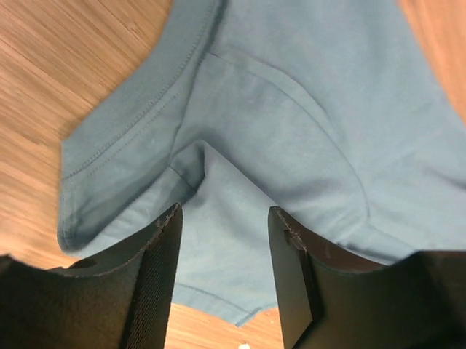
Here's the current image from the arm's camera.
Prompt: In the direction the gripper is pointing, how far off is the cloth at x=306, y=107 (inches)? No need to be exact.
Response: 4

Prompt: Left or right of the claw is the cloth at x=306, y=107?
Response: right

